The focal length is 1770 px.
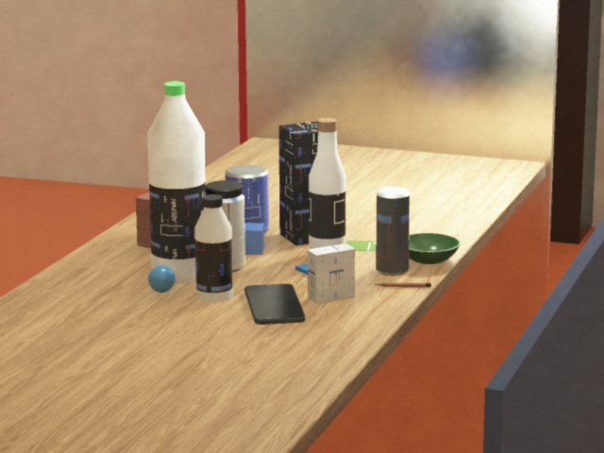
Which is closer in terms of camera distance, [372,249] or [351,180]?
[372,249]

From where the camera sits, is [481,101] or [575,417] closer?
[575,417]

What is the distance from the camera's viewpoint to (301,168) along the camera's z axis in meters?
2.919

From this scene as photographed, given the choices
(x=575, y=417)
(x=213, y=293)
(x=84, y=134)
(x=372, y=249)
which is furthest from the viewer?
(x=84, y=134)

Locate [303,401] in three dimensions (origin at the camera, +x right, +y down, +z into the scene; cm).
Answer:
(0.2, 23.0, 231.9)

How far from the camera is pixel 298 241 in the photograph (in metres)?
2.954

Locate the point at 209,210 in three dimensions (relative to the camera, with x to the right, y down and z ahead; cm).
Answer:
(-14.0, -2.3, 266.2)

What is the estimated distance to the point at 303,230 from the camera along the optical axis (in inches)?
116.23

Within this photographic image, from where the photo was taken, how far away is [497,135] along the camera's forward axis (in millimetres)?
3473

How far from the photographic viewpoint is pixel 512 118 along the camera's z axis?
345.2 centimetres

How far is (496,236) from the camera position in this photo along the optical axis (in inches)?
139.09

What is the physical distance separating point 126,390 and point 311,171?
0.628 meters

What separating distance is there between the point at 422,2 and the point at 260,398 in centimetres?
133.5

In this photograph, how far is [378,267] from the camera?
2.808m

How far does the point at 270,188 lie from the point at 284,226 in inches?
12.21

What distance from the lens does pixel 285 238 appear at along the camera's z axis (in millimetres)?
2992

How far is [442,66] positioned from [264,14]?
1.254 ft
